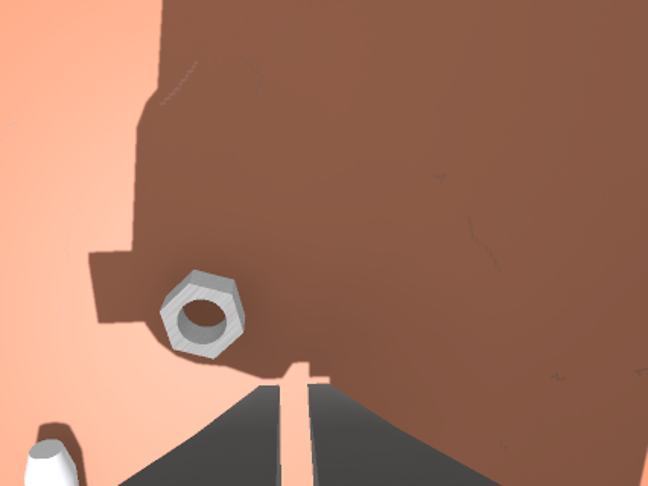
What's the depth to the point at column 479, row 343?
Around 148 millimetres.

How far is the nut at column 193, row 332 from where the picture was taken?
Around 137 millimetres.

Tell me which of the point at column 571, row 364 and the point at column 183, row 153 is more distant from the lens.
The point at column 571, row 364.

